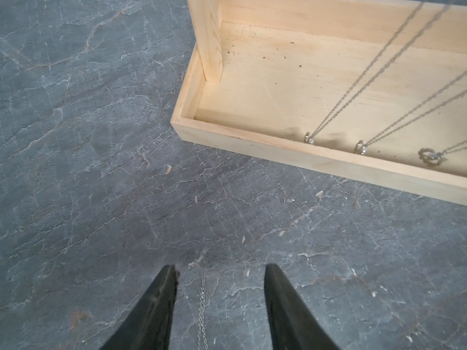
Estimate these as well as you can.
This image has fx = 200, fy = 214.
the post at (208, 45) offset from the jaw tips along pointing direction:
0.131 m
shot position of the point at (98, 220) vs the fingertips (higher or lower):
higher
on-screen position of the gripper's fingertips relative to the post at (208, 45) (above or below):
below
